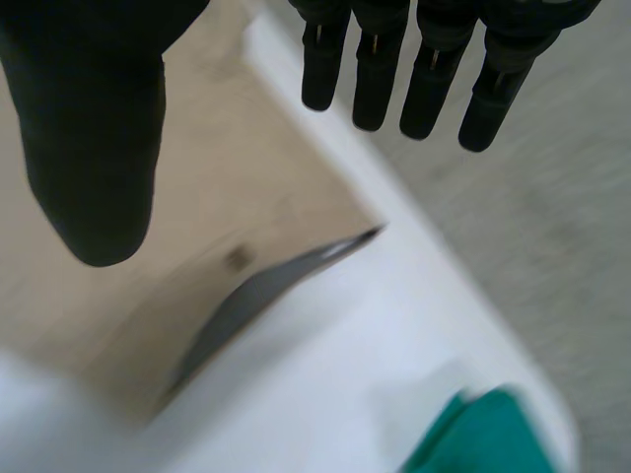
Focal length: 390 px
> Which object has the greater depth, the spot at pixel 245,287 or the spot at pixel 534,184?
the spot at pixel 534,184
> Along the viewing direction, how far away is the spot at pixel 337,213?
19.8 in
> Looking at this photo, what's the depth of the spot at pixel 545,315?
23.6 in
> Report the point-to-point distance between the spot at pixel 245,287 and the spot at pixel 545,315.
20.0 in
> please estimate depth for the spot at pixel 368,422
12.9 in
> Which has the lower depth value, the spot at pixel 61,374 or the spot at pixel 273,257?
the spot at pixel 61,374
> In the actual world, the spot at pixel 368,422 is how far from the spot at pixel 273,257?
6.6 in
> Measure the straight-line distance from the spot at pixel 534,184 to the spot at pixel 61,374.
24.2 in
